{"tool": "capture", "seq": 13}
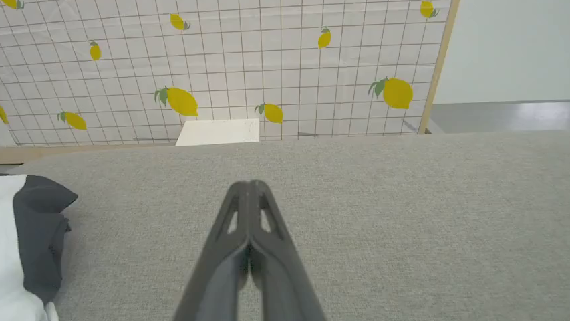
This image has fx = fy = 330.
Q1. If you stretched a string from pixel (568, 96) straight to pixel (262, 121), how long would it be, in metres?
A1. 1.034 meters

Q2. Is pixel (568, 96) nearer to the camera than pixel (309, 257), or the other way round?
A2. pixel (309, 257)

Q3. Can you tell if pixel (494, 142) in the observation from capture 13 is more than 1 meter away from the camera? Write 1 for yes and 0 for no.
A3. 0

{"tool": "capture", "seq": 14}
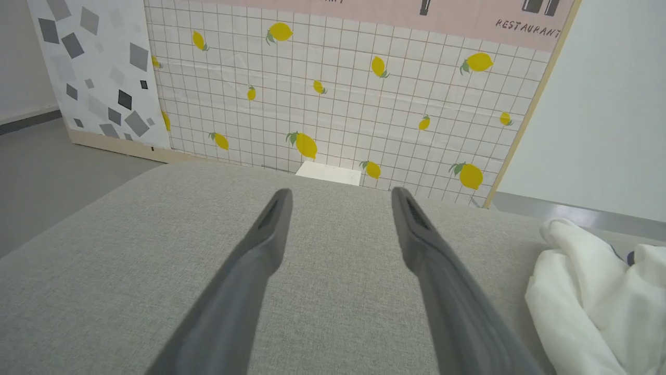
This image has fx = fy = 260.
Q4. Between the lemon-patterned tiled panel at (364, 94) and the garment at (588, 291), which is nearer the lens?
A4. the garment

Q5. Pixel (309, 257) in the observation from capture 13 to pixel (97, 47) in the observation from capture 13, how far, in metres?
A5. 0.836 meters

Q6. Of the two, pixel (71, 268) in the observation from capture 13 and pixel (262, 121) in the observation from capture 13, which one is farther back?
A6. pixel (262, 121) in the observation from capture 13

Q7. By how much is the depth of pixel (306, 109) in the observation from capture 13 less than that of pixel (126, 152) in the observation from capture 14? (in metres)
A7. 0.174 meters

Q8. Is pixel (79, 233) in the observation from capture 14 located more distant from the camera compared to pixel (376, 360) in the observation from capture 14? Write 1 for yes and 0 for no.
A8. 1

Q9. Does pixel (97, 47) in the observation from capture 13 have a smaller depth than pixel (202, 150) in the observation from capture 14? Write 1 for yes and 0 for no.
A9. 1

